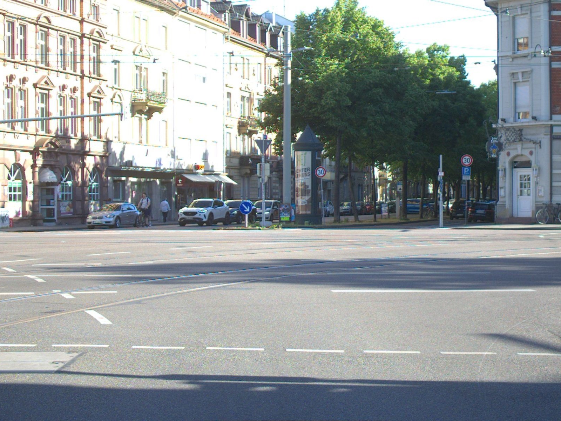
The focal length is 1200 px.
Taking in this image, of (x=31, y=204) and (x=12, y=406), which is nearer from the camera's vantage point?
(x=12, y=406)

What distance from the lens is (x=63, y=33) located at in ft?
229

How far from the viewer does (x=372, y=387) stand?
905 cm

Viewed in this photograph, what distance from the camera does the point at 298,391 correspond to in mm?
8892

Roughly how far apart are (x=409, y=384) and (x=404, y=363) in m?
0.98

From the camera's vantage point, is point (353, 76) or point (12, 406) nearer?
point (12, 406)

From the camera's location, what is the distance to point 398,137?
7750 centimetres

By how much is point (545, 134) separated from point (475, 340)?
156ft

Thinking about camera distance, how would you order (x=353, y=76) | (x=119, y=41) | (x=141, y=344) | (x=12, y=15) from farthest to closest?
(x=119, y=41) > (x=353, y=76) > (x=12, y=15) > (x=141, y=344)

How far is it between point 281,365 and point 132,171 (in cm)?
6937

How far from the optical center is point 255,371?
31.9 ft

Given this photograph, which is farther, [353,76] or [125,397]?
[353,76]

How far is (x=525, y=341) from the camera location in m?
11.9

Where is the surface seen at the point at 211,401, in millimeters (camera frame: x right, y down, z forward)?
(-481, 1317, 8348)

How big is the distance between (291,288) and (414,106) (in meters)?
52.5

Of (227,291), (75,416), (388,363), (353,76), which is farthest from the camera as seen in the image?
(353,76)

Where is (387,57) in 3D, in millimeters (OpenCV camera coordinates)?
(6275, -8901, 70205)

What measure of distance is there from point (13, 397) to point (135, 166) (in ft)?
227

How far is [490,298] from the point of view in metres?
16.2

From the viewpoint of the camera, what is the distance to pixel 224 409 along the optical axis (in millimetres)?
8101

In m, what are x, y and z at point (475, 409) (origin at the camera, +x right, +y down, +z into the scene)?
(1.35, 1.37, 8.33)

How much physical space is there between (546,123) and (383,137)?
1736cm

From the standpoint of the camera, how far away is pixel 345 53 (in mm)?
67809
